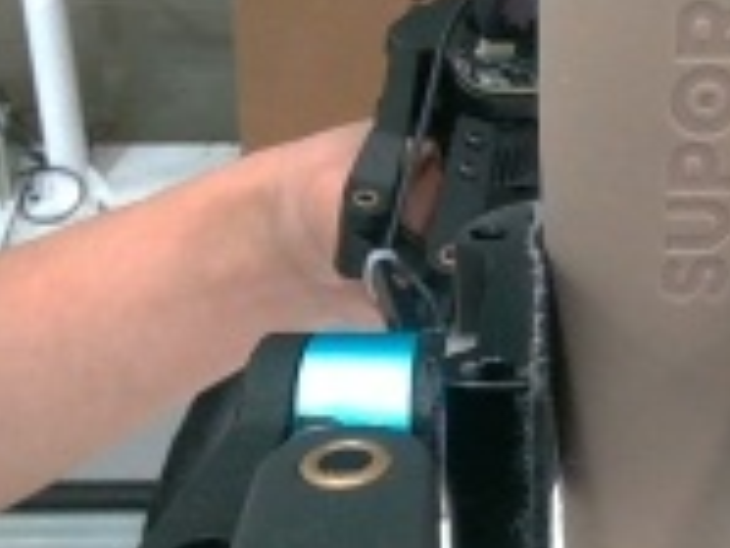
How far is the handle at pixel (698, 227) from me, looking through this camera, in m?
0.085 m
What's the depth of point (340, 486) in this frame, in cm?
7.1 cm
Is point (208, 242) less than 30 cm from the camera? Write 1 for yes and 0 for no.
0
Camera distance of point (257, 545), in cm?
6.6 cm
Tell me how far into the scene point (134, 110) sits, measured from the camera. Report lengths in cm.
299.5 cm
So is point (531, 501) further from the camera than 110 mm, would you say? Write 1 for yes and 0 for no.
0
